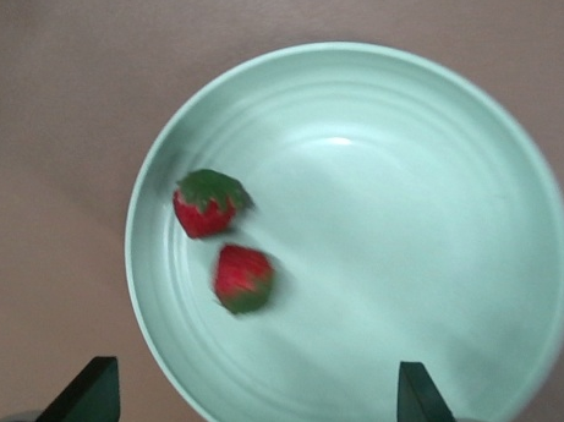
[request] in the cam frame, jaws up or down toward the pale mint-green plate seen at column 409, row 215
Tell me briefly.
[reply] Should be up.
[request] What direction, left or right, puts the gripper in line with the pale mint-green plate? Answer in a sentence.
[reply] I'm going with right.
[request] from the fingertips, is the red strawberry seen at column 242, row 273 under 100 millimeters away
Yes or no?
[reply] Yes.
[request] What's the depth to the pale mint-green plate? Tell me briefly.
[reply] Around 224 millimeters.
